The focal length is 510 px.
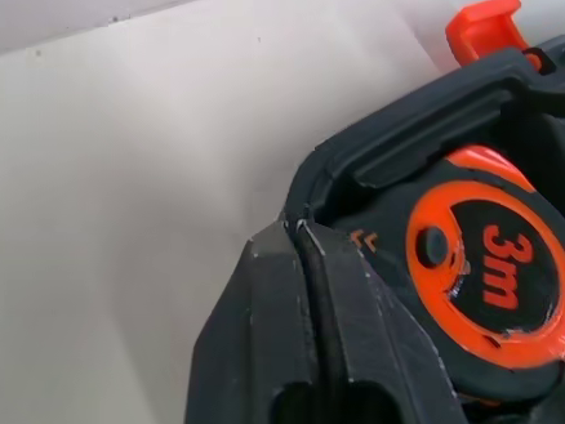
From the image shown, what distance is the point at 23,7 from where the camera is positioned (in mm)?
149

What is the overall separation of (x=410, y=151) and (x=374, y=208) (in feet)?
0.069

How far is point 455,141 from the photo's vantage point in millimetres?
134

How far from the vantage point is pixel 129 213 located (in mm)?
130

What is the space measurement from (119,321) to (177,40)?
90 mm

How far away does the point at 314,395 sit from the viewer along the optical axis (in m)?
0.062

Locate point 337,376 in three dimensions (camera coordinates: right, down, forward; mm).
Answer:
(7, 20, 62)

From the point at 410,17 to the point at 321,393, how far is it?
0.168 m

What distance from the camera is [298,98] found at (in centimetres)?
16.1

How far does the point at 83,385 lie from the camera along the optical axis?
0.363ft

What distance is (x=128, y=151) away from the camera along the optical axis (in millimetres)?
138

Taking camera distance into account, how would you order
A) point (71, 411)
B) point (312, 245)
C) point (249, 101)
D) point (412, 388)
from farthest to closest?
point (249, 101) > point (71, 411) > point (312, 245) > point (412, 388)

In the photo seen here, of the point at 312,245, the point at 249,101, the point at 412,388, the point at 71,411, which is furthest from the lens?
the point at 249,101

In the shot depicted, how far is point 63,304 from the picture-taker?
0.383 feet

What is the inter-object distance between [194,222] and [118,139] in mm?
32

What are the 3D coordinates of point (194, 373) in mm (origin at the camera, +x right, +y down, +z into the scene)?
(-11, 20, 62)

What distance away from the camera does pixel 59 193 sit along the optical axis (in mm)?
127

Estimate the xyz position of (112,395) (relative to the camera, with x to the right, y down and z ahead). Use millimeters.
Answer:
(-38, 41, 112)

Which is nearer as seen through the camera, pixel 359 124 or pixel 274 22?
pixel 359 124

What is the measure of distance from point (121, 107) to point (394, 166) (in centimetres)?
7.7

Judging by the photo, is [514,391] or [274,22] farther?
[274,22]
